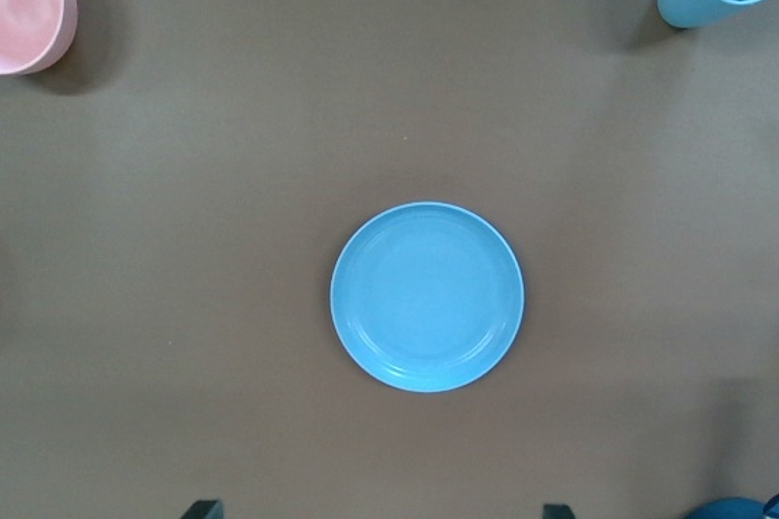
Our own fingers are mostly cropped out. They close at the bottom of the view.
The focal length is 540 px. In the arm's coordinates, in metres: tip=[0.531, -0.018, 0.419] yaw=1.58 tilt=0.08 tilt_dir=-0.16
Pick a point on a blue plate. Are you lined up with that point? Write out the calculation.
Blue plate: pixel (427, 279)
Spot straight below the gripper: (415, 298)
Error right in the image ≈ 0.013 m
Error up in the image ≈ 0.020 m
Image right, in the arm's axes = (cos(yaw), sin(yaw)) = (cos(1.58), sin(1.58)) = (-0.009, 1.000)
Image up, in the arm's axes = (-sin(yaw), cos(yaw)) = (-1.000, -0.009)
Move = error right × image right + error up × image up = 0.013 × (-0.009, 1.000) + 0.020 × (-1.000, -0.009) = (-0.020, 0.013) m
New position = tip + move = (0.531, -0.018) + (-0.020, 0.013) = (0.511, -0.005) m
Length of the move = √((-0.020)² + 0.013²) = 0.024 m
Lined up (within 0.02 m)? 0.024 ≥ 0.02, so no
